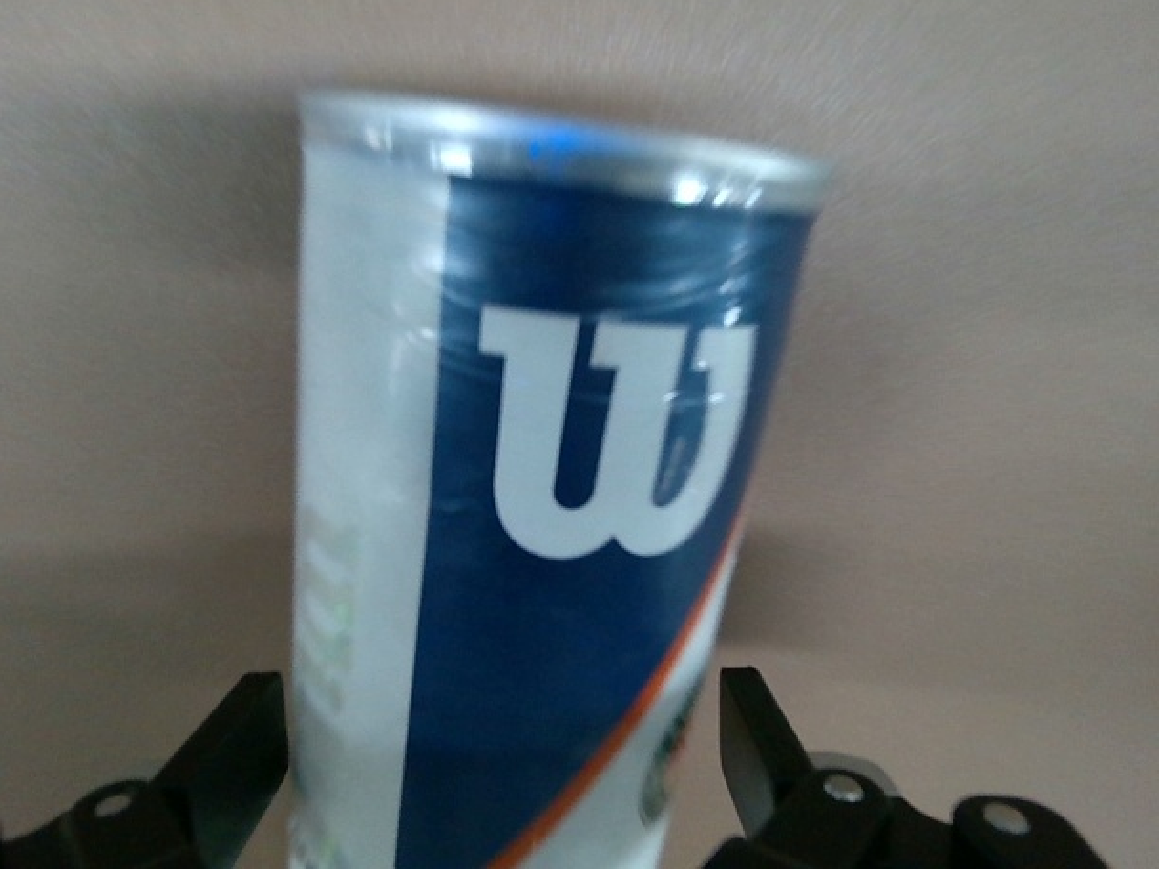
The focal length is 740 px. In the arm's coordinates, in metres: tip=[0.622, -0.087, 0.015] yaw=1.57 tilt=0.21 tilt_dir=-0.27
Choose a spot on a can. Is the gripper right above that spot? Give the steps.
Can: at (545, 296)
Going straight down, the gripper lands at: (510, 645)
Gap right in the image ≈ 0.012 m
Gap up in the image ≈ 0.092 m
Image right, in the arm's axes = (cos(yaw), sin(yaw)) = (cos(1.57), sin(1.57)) = (0.001, 1.000)
Image up, in the arm's axes = (-sin(yaw), cos(yaw)) = (-1.000, 0.001)
Move = gap right × image right + gap up × image up = 0.012 × (0.001, 1.000) + 0.092 × (-1.000, 0.001) = (-0.092, 0.012) m
Target = tip + move = (0.622, -0.087) + (-0.092, 0.012) = (0.530, -0.075) m
Length of the move = √((-0.092)² + 0.012²) = 0.093 m
Lined up (within 0.02 m)? 0.093 ≥ 0.02, so no
